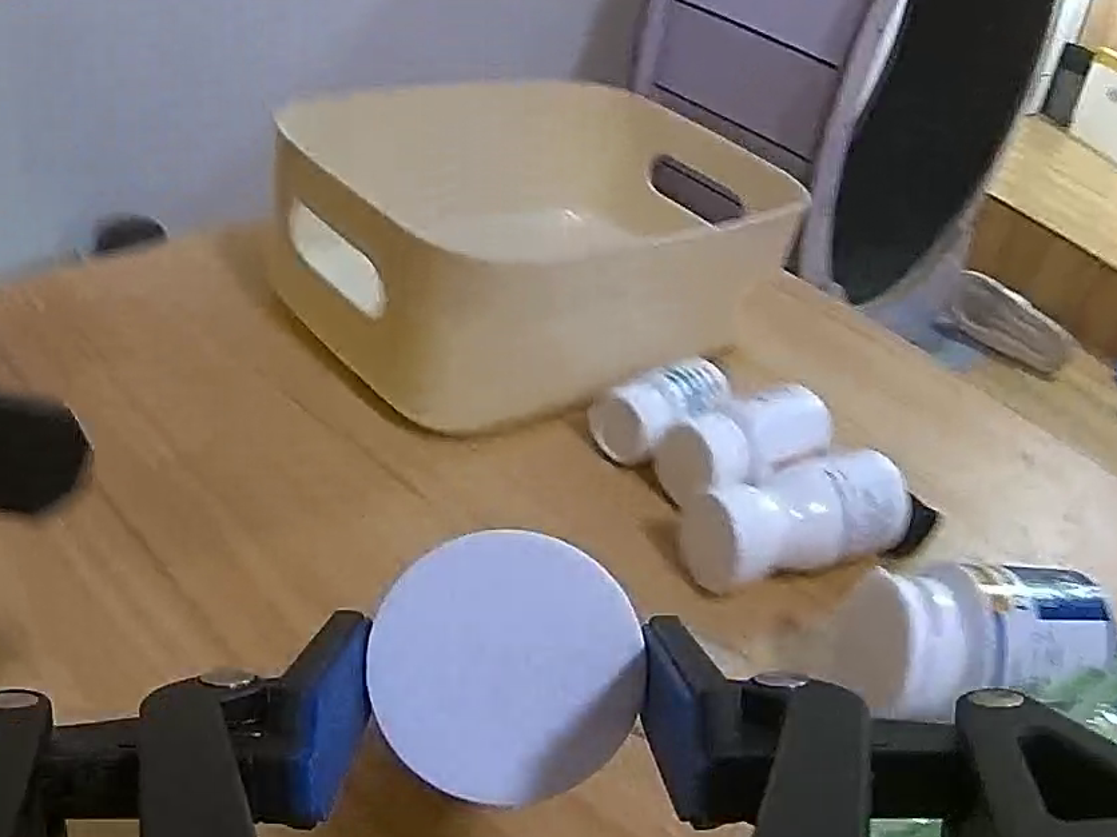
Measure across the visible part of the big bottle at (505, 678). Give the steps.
Real span: about 3.9 cm
Opposite edges: (505, 530), (505, 808)
Span in pixels = 808 - 530 = 278 px
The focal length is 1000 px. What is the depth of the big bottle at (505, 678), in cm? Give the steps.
Depth = focal length * real span / span in pixels = 1000 * 3.9 / 278 = 14.0 cm
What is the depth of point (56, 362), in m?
0.323
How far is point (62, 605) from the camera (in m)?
0.240
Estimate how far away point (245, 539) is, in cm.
27.5
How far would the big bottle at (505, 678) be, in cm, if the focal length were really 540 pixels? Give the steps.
Depth = focal length * real span / span in pixels = 540 * 3.9 / 278 = 7.6 cm
